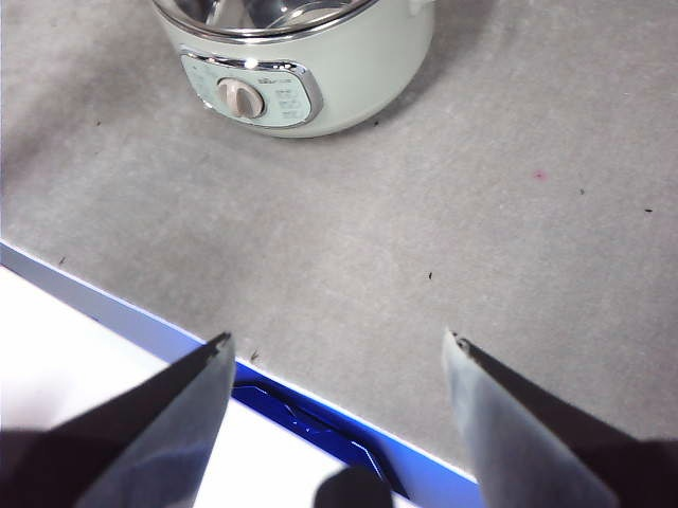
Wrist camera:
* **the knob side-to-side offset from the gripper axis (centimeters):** 8.4 to the left
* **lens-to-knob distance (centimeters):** 39.2
